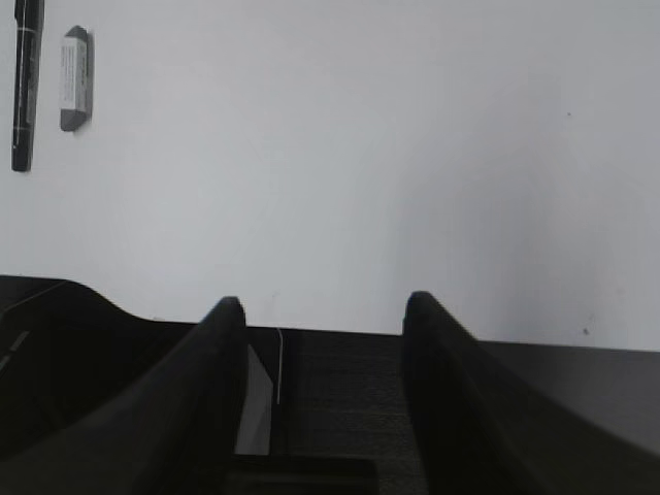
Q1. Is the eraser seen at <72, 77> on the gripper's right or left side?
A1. left

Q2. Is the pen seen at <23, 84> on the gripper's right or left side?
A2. left

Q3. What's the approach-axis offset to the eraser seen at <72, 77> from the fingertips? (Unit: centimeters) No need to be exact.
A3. 23

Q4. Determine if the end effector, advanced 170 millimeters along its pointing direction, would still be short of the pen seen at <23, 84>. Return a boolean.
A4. true

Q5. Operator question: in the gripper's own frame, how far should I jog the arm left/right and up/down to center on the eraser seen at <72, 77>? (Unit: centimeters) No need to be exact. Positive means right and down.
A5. (-15, -3)

